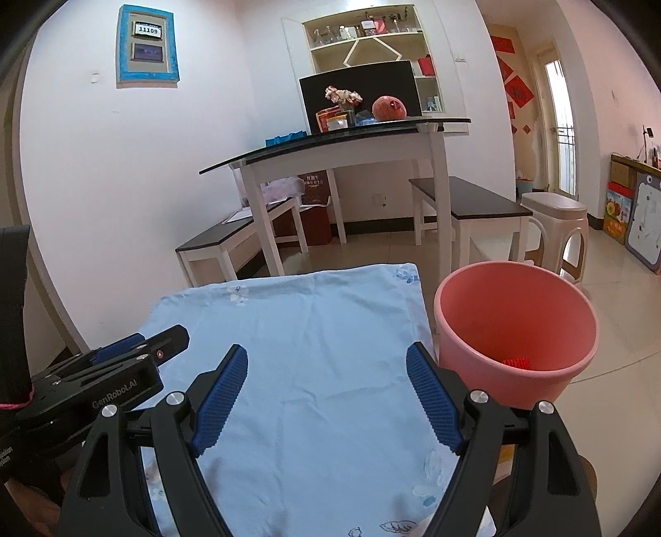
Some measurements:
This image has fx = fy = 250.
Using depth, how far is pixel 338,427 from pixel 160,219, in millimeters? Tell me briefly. Straight-line distance, pixel 338,427 to pixel 160,219: 1203 millimeters.
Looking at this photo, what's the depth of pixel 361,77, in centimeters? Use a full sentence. The camera is separated from pixel 361,77 by 118.2 centimeters.
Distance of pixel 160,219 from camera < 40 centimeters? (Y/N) N
